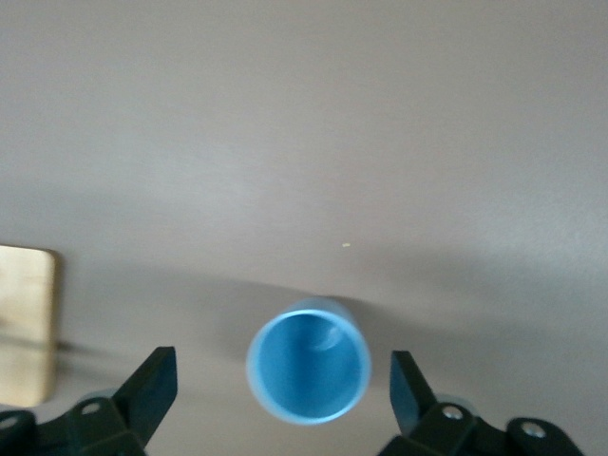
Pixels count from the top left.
Q1. Lateral offset direction of the small light-blue tapered plastic cup relative to the TCP: left or right?
A1. Right.

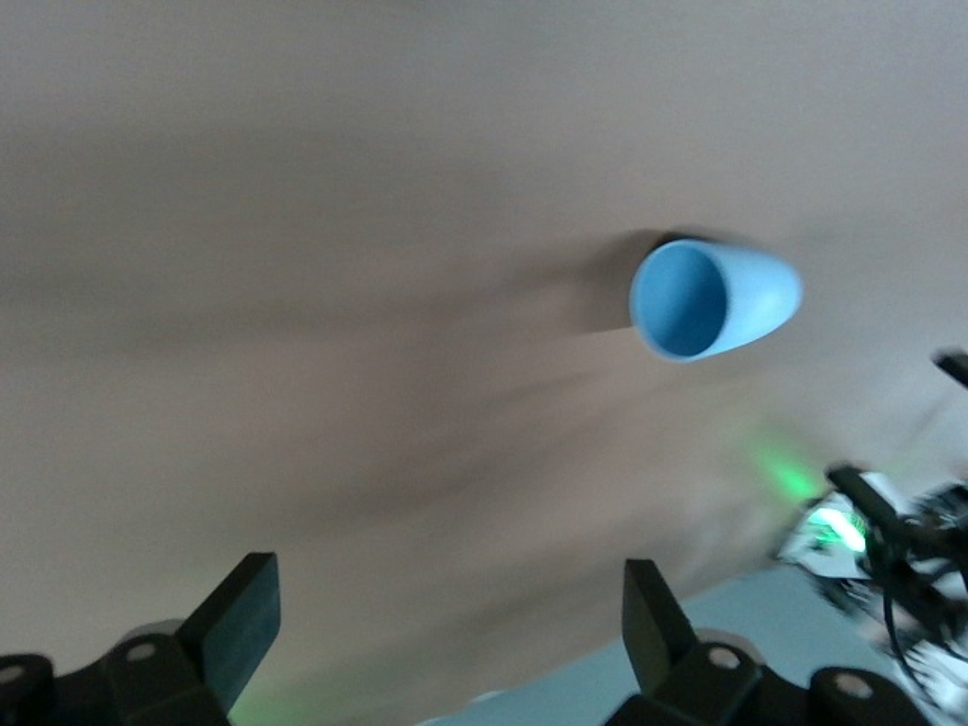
Q2. Lateral offset direction of the small light-blue tapered plastic cup relative to the TCP: left or right?
A2. Right.

